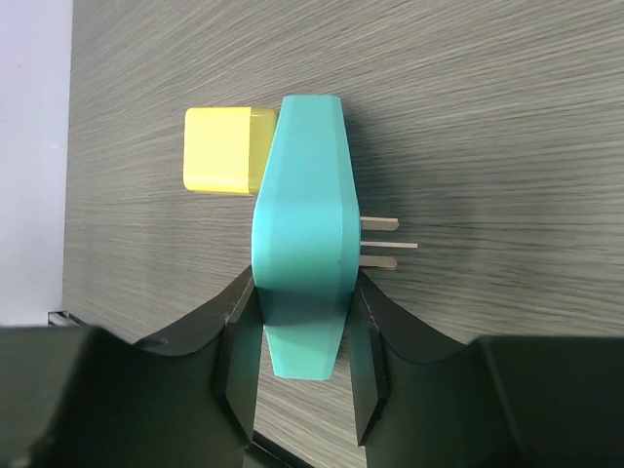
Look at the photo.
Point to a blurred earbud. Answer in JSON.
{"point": null}
Find the teal wedge-shaped block and give the pixel. Answer in JSON.
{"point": [301, 219]}
Give a pixel on the small yellow block, and its distance along the optical axis in cm. Answer in JSON.
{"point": [222, 151], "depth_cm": 17.9}
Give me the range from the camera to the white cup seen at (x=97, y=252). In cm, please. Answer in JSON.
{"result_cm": null}
